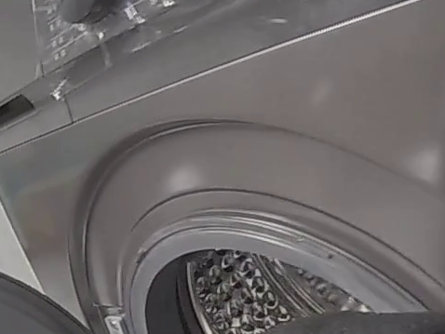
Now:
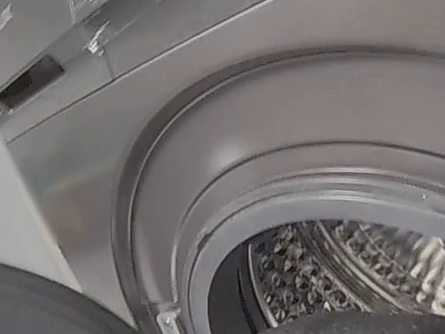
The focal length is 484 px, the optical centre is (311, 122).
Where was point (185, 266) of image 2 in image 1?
[128, 277]
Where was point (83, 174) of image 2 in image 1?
[47, 180]
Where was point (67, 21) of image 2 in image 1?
[37, 72]
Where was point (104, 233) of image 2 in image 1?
[63, 243]
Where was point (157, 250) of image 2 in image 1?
[107, 262]
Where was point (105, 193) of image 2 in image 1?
[65, 211]
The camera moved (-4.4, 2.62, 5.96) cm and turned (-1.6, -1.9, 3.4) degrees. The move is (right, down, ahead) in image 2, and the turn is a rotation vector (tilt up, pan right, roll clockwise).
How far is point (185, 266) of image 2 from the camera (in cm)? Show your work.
Same point in image 1: (128, 277)
Lens distortion: too large to triangulate
Estimated depth ≈ 32.7 cm
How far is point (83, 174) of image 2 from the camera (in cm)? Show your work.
Same point in image 1: (47, 180)
Lens distortion: too large to triangulate
Estimated depth ≈ 34.5 cm
